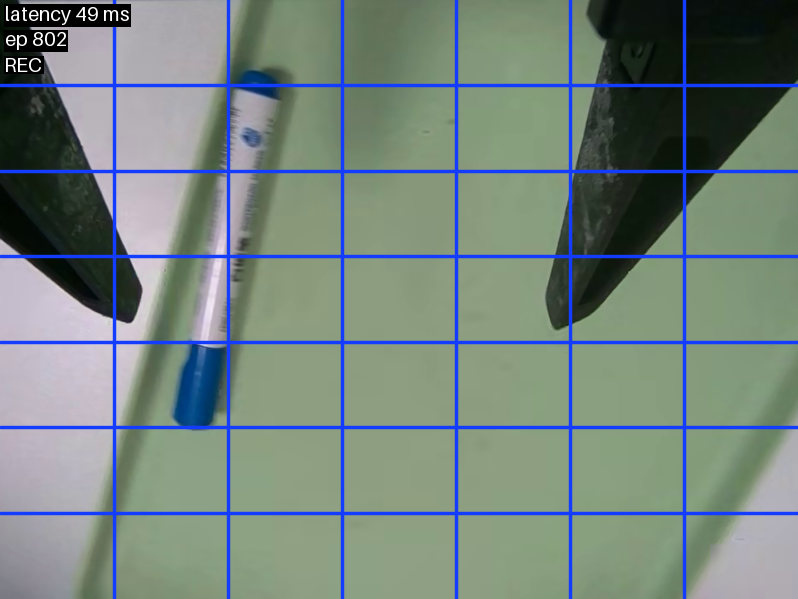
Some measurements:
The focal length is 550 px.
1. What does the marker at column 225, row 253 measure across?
approximately 1.6 centimetres
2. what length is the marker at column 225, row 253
approximately 14.4 centimetres
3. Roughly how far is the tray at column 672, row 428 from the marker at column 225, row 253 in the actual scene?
approximately 21.1 centimetres
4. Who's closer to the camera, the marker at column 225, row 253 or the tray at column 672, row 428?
the marker
